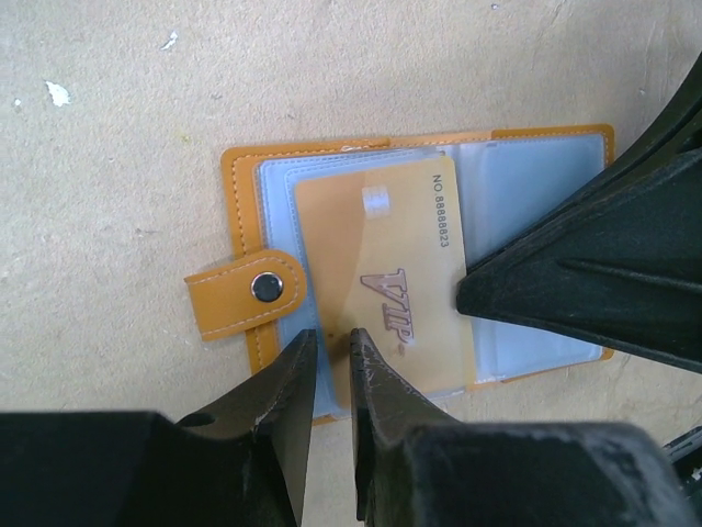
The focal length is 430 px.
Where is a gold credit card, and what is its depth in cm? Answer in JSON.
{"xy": [381, 227], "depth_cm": 14.8}
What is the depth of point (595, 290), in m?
0.133
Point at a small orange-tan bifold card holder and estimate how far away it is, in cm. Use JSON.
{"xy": [357, 233], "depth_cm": 14.6}
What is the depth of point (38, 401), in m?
0.136
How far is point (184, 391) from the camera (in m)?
0.149
